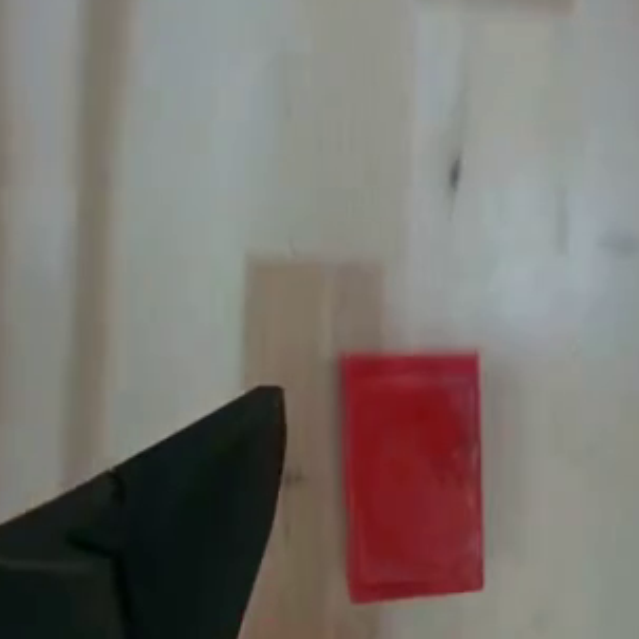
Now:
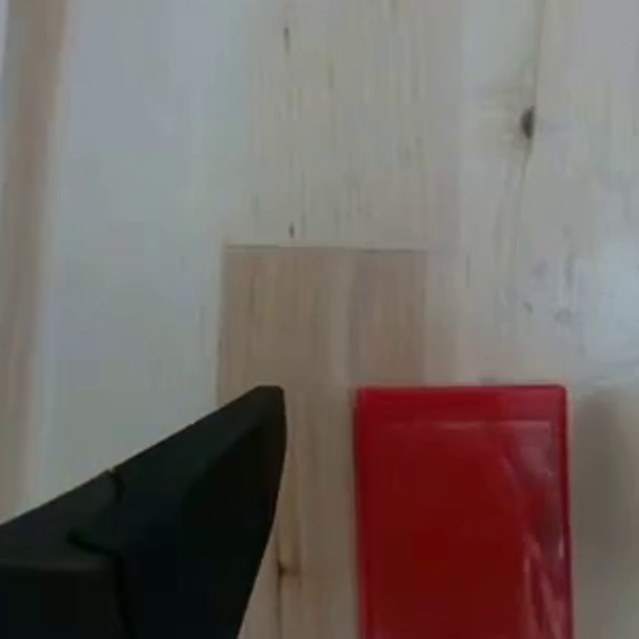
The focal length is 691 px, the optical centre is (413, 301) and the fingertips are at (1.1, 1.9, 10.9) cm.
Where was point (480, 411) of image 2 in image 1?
[424, 370]
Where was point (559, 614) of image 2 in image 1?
[475, 503]
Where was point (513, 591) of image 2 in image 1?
[446, 498]
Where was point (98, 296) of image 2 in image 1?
[154, 290]
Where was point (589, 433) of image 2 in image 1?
[493, 383]
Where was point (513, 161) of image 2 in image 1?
[445, 197]
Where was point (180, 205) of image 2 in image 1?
[213, 226]
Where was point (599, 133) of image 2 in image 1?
[503, 180]
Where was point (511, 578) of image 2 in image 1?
[444, 489]
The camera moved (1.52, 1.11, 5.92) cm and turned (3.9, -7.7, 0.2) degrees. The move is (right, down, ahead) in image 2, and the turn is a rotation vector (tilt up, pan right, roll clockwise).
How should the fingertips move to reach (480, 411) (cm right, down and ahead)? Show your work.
In image 1: (424, 370)
Lens distortion: small
Corrected for the turn = (424, 370) rotated by (-3.9, 7.7, -0.2) degrees = (519, 419)
Disparity in x = 519 − 480 = 39 px
Pixels from centre = 519 − 413 = 106 px
Depth = (focal length × move right − pixels from centre × move ahead) / disparity = (691 × 1.52 − 106 × 5.92) / 39 = (1050.32 − 627.52) / 39 = 422.8 / 39 = 10.8 cm
Right of the camera = (x − centre x) × depth / focal length = (480 − 413) × 10.8 / 691 = 1.0 cm
Down from the camera = (y − centre y) × depth / focal length = (411 − 301) × 10.8 / 691 = 1.7 cm
From the fingertips = (right, down, depth) − fingertips = (1.0, 1.7, 10.8) − (1.1, 1.9, 10.9) = (-0.1, -0.2, -0.1) cm
Between the fingers? yes
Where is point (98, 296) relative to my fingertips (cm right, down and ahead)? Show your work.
In image 1: (154, 290)
Lens distortion: small
Corrected for the turn = (154, 290) rotated by (-3.9, 7.7, -0.2) degrees = (255, 337)
Disparity in x = 255 − 98 = 157 px
Pixels from centre = 255 − 413 = -158 px
Depth = (focal length × move right − pixels from centre × move ahead) / disparity = (691 × 1.52 − (-158) × 5.92) / 157 = (1050.32 − (-935.36)) / 157 = 1985.68 / 157 = 12.6 cm
Right of the camera = (x − centre x) × depth / focal length = (98 − 413) × 12.6 / 691 = -5.7 cm
Down from the camera = (y − centre y) × depth / focal length = (296 − 301) × 12.6 / 691 = -0.1 cm
From the fingertips = (right, down, depth) − fingertips = (-5.7, -0.1, 12.6) − (1.1, 1.9, 10.9) = (-6.8, -2.0, 1.7) cm
Between the fingers? no
